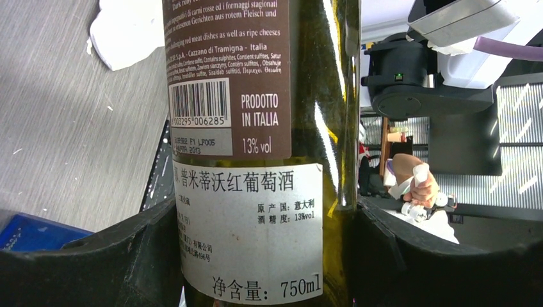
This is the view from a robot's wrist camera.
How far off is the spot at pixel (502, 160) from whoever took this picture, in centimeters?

340

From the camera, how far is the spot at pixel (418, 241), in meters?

0.07

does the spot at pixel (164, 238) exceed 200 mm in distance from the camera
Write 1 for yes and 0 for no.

0

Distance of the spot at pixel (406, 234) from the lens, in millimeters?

78

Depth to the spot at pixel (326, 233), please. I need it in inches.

3

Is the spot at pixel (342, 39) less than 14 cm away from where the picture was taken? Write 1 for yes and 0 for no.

1

